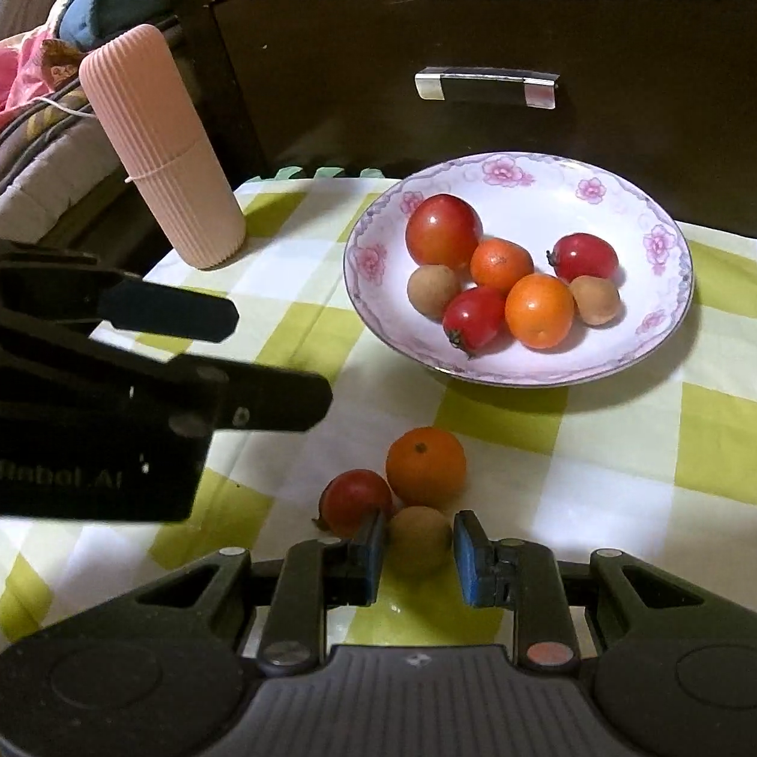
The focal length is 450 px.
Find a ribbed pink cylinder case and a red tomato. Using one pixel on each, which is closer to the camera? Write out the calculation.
Ribbed pink cylinder case: pixel (164, 144), depth: about 20.7 cm
Red tomato: pixel (354, 497), depth: about 17.3 cm
Comparison: 17.3 < 20.7
Closer: red tomato
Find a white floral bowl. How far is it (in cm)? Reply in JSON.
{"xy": [624, 334], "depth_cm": 19.9}
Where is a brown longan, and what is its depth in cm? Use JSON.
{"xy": [418, 539], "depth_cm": 14.8}
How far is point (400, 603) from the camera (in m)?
0.17
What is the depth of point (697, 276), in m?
0.22
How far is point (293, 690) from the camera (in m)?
0.05
